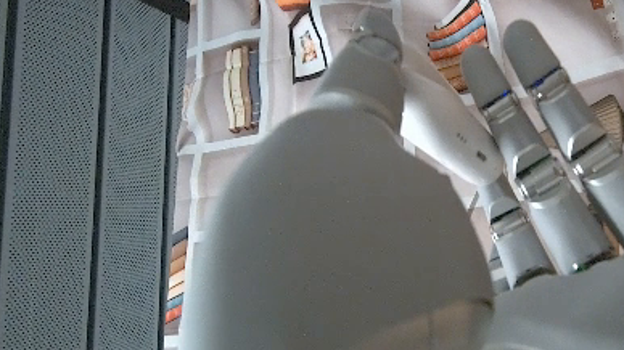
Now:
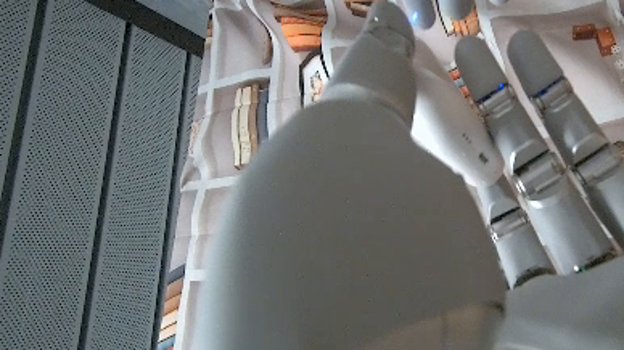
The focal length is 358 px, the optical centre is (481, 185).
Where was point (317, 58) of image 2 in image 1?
[306, 17]
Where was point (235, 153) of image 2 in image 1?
[229, 116]
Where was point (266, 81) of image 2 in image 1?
[255, 42]
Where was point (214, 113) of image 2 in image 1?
[205, 76]
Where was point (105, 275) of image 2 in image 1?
[108, 243]
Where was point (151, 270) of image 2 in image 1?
[154, 238]
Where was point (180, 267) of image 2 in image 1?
[183, 229]
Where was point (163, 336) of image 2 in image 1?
[171, 294]
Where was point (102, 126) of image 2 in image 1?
[90, 94]
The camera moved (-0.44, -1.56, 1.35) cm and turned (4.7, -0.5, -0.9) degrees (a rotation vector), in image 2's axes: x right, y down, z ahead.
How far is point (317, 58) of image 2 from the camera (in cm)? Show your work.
In image 1: (306, 17)
Lens distortion: small, but non-square pixels can throw off triangulation
Estimated depth ≈ 64.1 cm
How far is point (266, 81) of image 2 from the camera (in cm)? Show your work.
In image 1: (255, 42)
Lens distortion: small, but non-square pixels can throw off triangulation
Estimated depth ≈ 69.8 cm
